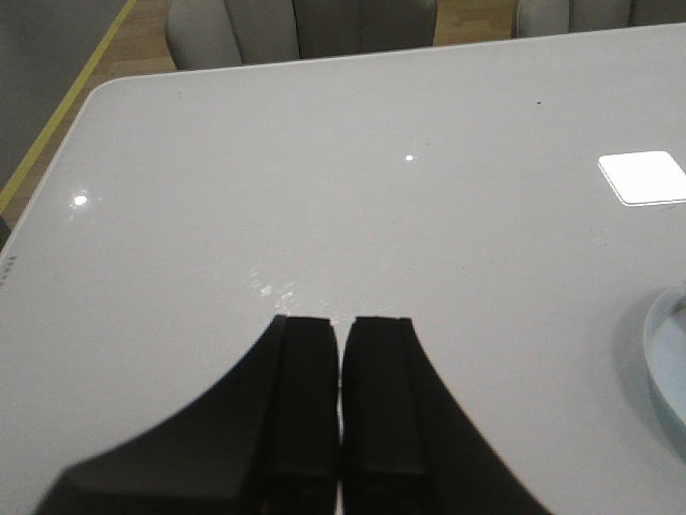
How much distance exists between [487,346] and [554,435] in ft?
0.27

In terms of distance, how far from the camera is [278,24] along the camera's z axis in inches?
40.12

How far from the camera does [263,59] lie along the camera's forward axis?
103.5 cm

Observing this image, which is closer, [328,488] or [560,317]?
[328,488]

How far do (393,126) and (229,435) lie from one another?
621 millimetres

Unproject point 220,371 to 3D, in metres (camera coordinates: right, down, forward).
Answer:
(-0.102, 0.114, 0.434)

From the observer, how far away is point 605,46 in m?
0.76

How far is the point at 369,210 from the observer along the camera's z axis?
1.829ft

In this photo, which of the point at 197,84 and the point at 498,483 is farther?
the point at 197,84

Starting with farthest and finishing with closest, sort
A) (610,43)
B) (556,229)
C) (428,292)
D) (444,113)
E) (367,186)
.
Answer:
1. (610,43)
2. (444,113)
3. (367,186)
4. (556,229)
5. (428,292)

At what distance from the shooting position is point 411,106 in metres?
0.69

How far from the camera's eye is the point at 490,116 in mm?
661

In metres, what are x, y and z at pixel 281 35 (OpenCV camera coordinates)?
(-0.122, -0.386, 1.031)

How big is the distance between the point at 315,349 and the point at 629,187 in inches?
21.40

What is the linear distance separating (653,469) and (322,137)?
47.5cm

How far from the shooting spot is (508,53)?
770mm

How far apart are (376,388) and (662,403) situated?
1.218 feet

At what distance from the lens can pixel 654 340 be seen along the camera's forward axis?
0.42 meters

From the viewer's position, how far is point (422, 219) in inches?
21.32

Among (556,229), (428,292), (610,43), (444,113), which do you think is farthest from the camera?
(610,43)

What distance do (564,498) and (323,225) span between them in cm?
31.7

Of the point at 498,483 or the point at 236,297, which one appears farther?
the point at 236,297

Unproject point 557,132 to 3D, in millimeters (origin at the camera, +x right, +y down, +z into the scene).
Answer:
(253, -120, 626)
